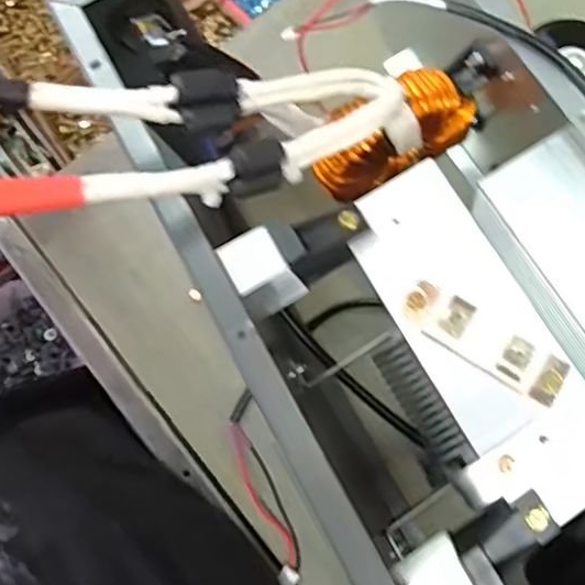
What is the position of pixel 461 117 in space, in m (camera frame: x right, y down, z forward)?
(0.110, -0.114, 0.400)

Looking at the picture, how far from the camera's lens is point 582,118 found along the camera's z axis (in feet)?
0.955

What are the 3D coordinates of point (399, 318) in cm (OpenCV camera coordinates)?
(5.6, 1.3, 33.6)

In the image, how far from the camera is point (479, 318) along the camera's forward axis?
1.030ft

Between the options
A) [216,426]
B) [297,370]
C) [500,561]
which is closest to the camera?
[500,561]

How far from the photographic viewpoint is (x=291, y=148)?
323 mm

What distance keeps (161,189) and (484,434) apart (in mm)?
193

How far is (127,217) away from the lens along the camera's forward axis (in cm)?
57.4

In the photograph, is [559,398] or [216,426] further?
[216,426]

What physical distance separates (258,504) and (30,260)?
0.282m

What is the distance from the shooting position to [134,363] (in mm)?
580

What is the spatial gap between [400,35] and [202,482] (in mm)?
421

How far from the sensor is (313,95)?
33.3 centimetres

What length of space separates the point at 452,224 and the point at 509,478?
0.131 m

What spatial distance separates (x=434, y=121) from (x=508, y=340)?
5.83 inches

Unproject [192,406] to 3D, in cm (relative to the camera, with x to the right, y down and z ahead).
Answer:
(-7.4, 8.7, 56.2)

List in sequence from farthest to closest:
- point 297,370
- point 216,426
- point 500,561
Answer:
1. point 216,426
2. point 297,370
3. point 500,561

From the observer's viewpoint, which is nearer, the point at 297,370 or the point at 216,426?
the point at 297,370

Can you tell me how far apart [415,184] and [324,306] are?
8.31 inches

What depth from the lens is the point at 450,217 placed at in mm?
345

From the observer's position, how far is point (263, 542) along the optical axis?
527 mm

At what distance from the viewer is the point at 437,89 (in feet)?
1.265
